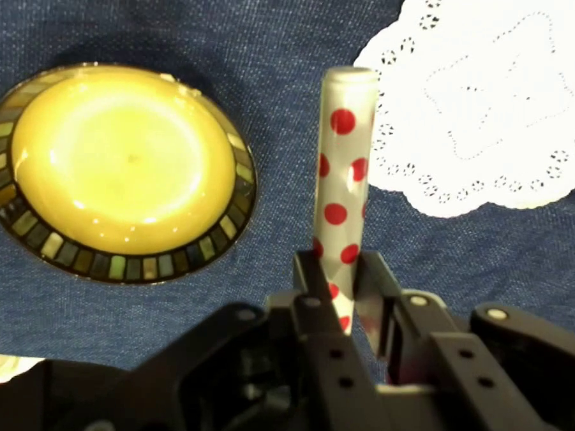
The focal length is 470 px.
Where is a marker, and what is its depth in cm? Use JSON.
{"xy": [343, 160], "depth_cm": 14.9}
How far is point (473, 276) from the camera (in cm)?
52.6
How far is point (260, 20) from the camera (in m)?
0.328
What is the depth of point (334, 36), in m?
0.341
